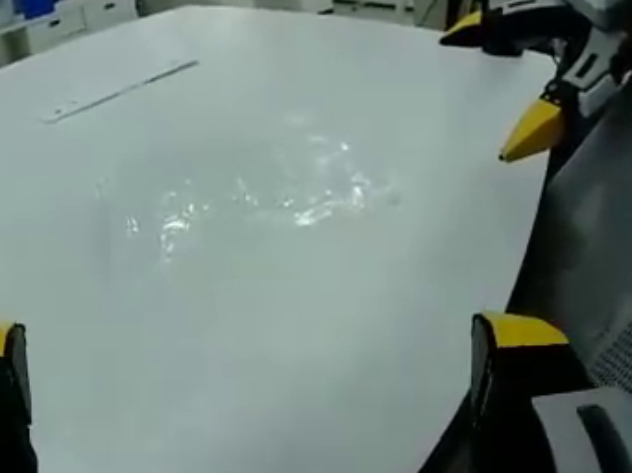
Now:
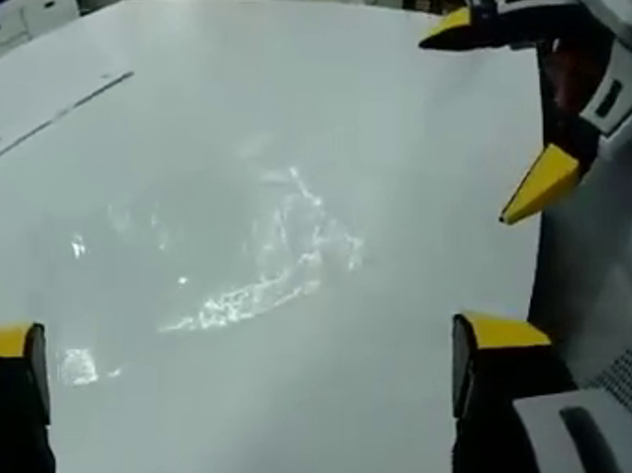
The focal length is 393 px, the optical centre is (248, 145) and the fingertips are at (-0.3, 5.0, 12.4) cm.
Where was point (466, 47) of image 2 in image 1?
[478, 44]
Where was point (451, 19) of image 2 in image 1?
[466, 21]
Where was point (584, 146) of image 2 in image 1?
[566, 98]
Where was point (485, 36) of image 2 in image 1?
[493, 33]
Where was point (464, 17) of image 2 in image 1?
[476, 19]
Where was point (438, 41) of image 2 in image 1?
[456, 39]
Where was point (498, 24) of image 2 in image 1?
[503, 24]
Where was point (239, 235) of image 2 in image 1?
[278, 195]
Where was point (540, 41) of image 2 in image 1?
[541, 39]
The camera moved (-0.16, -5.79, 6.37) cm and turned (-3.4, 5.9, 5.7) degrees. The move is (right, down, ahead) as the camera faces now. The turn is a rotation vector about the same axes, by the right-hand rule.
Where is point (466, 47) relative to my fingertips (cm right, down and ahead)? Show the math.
Same point in image 1: (478, 44)
Lens distortion: too large to triangulate
Estimated depth ≈ 25.8 cm
Right of the camera ≈ 16.5 cm
Down from the camera ≈ -7.4 cm
From the fingertips = (right, down, depth) - fingertips = (16.5, -7.4, 25.8) - (-0.3, 5.0, 12.4) = (16.8, -12.4, 13.4) cm
Would closing now pinch that exact spot? no
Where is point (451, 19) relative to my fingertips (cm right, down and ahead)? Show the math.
Same point in image 1: (466, 21)
Lens distortion: too large to triangulate
Estimated depth ≈ 26.3 cm
Right of the camera ≈ 15.7 cm
Down from the camera ≈ -9.7 cm
From the fingertips = (right, down, depth) - fingertips = (15.7, -9.7, 26.3) - (-0.3, 5.0, 12.4) = (16.0, -14.7, 13.9) cm
Would closing now pinch that exact spot? no
